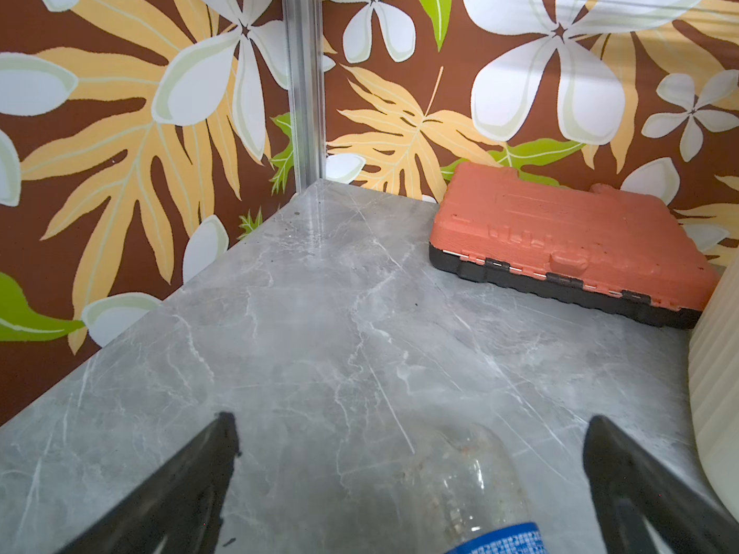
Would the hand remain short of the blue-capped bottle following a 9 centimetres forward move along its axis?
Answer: No
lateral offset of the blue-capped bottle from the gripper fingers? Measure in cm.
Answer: right by 3.6
